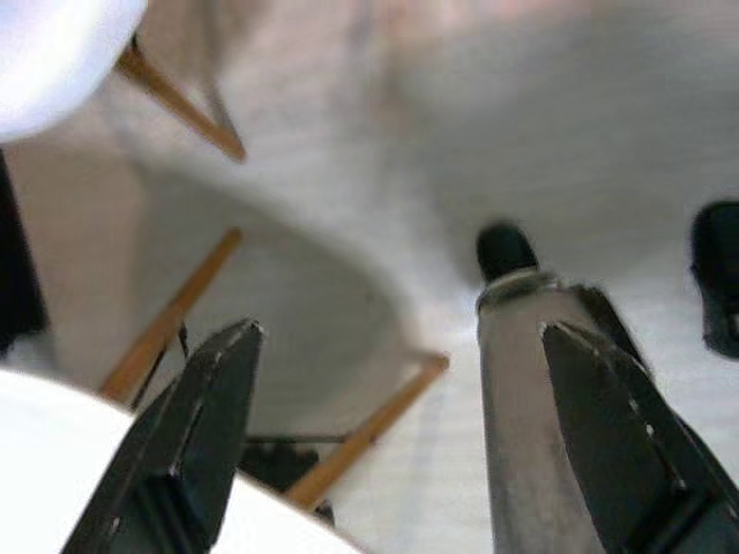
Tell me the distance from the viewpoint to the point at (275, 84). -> around 65.1 cm
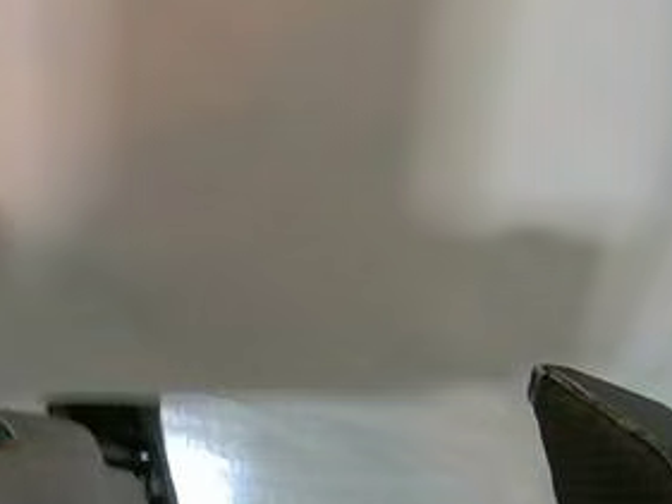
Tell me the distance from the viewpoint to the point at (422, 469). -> around 61.2 cm
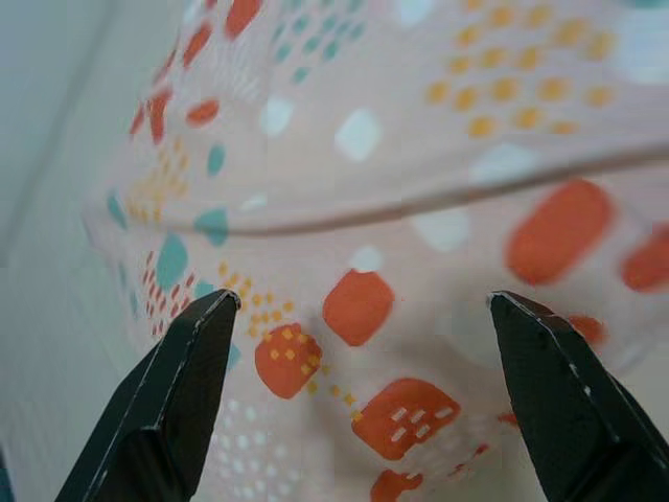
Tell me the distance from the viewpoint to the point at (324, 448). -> around 15.8 cm
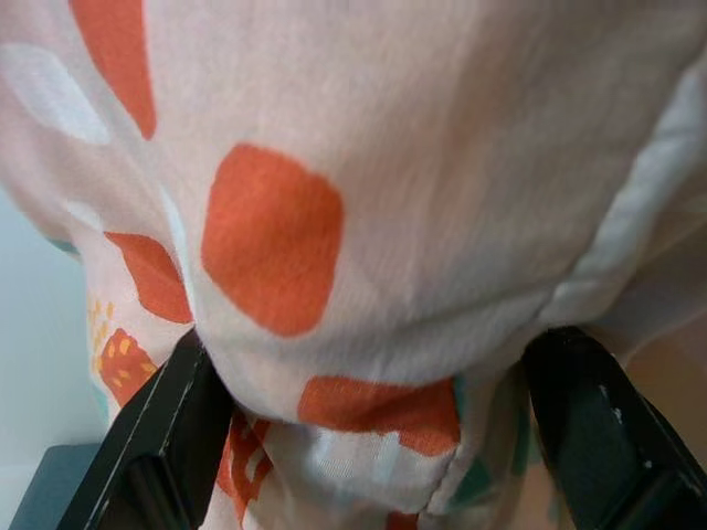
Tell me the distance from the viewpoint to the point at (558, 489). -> around 9.0 cm
